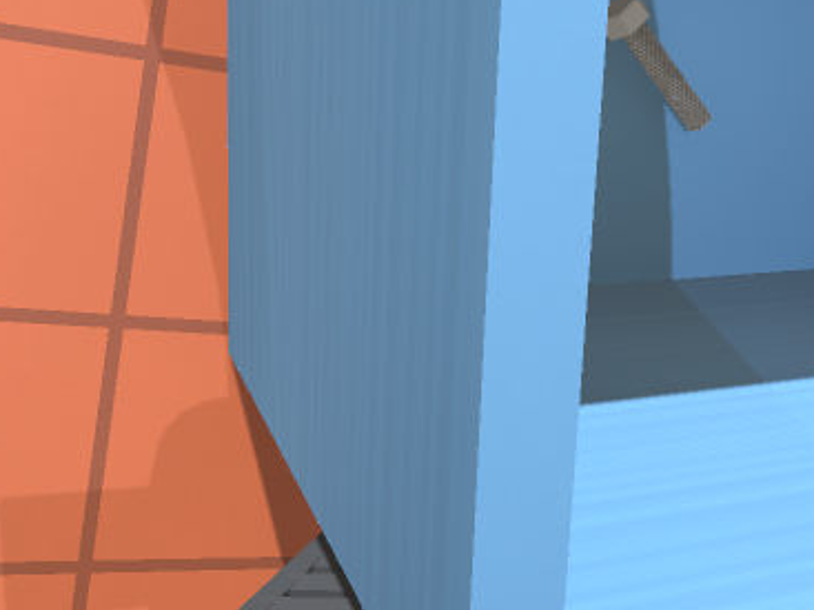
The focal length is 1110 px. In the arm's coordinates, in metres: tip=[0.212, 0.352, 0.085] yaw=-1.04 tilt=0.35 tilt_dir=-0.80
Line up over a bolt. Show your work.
Bolt: at (655, 58)
Spot straight below the gripper: (328, 392)
Gap right in the picture ≈ 0.046 m
Gap up in the picture ≈ 0.048 m
Picture right, in the arm's axes = (cos(yaw), sin(yaw)) = (cos(-1.04), sin(-1.04)) = (0.506, -0.862)
Picture up, in the arm's axes = (-sin(yaw), cos(yaw)) = (0.862, 0.506)
Move = gap right × picture right + gap up × picture up = 0.046 × (0.506, -0.862) + 0.048 × (0.862, 0.506) = (0.065, -0.015) m
New position = tip + move = (0.212, 0.352) + (0.065, -0.015) = (0.277, 0.337) m
Distance to move = √(0.065² + (-0.015)²) = 0.067 m
Lined up to begin with (within 0.02 m)? 0.067 ≥ 0.02, so no
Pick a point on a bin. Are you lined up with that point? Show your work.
Bin: at (766, 273)
Spot straight below the gripper: (328, 392)
Gap right in the picture ≈ 0.072 m
Gap up in the picture ≈ 0.014 m
Picture right, in the arm's axes = (cos(yaw), sin(yaw)) = (cos(-1.04), sin(-1.04)) = (0.506, -0.862)
Picture up, in the arm's axes = (-sin(yaw), cos(yaw)) = (0.862, 0.506)
Move = gap right × picture right + gap up × picture up = 0.072 × (0.506, -0.862) + 0.014 × (0.862, 0.506) = (0.049, -0.055) m
New position = tip + move = (0.212, 0.352) + (0.049, -0.055) = (0.261, 0.297) m
Distance to move = √(0.049² + (-0.055)²) = 0.074 m
Lined up (within 0.02 m)? 0.074 ≥ 0.02, so no
